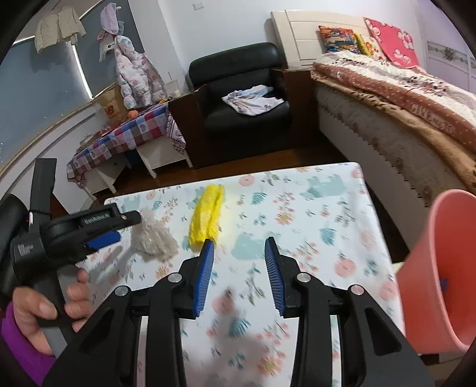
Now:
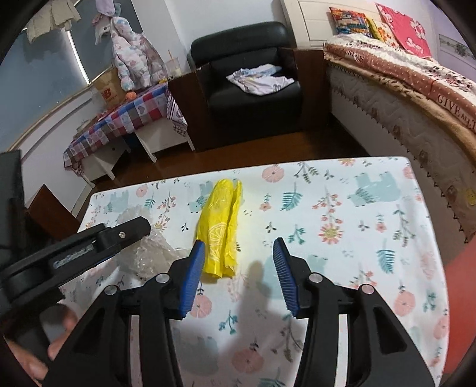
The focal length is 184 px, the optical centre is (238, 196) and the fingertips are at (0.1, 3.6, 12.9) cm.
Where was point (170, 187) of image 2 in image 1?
[174, 191]
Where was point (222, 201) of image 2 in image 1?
[210, 198]
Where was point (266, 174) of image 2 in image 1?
[242, 181]
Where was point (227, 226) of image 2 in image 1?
[211, 213]
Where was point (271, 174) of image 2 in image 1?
[245, 180]
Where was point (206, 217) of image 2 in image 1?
[198, 208]
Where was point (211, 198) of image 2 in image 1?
[203, 197]
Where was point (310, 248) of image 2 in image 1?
[268, 228]
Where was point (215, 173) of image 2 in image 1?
[206, 181]
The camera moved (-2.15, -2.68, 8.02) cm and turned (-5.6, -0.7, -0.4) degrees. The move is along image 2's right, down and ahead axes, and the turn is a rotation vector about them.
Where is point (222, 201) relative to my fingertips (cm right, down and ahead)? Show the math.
In image 1: (210, 198)
Lens distortion: small
Corrected for the turn = (210, 198) rotated by (5.6, 0.7, 0.4) degrees = (212, 180)
Shift in y = 180 - 201 = -21 px
Pixels from centre = 180 - 196 = -16 px
Depth = (focal length · move down - pixels from centre · move ahead) / shift = (184 · (-2.68) - (-16) · 8.02) / (-21) = (-493.12 - (-128.32)) / (-21) = -364.8 / (-21) = 17.4 cm
Right of the camera = (x - centre x) · depth / focal length = (222 - 238) · 17.4 / 184 = -1.5 cm
Down from the camera = (y - centre y) · depth / focal length = (201 - 196) · 17.4 / 184 = 0.5 cm
Offset = (right, down, depth) - fingertips = (-1.5, 0.5, 17.4) - (0.1, 3.6, 12.9) = (-1.6, -3.1, 4.5) cm
If I closed now, would that point be between the fingertips? no
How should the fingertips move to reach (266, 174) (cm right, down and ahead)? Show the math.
In image 1: (242, 181)
Lens distortion: small
Corrected for the turn = (242, 181) rotated by (5.6, 0.7, 0.4) degrees = (244, 163)
Shift in x = 244 - 266 = -22 px
Pixels from centre = 244 - 238 = 6 px
Depth = (focal length · move right - pixels from centre · move ahead) / shift = (184 · (-2.15) - 6 · 8.02) / (-22) = (-395.6 - 48.12) / (-22) = -443.72 / (-22) = 20.2 cm
Right of the camera = (x - centre x) · depth / focal length = (266 - 238) · 20.2 / 184 = 3.1 cm
Down from the camera = (y - centre y) · depth / focal length = (174 - 196) · 20.2 / 184 = -2.4 cm
Offset = (right, down, depth) - fingertips = (3.1, -2.4, 20.2) - (0.1, 3.6, 12.9) = (3.0, -6.0, 7.3) cm
If I closed now, would that point be between the fingertips? no
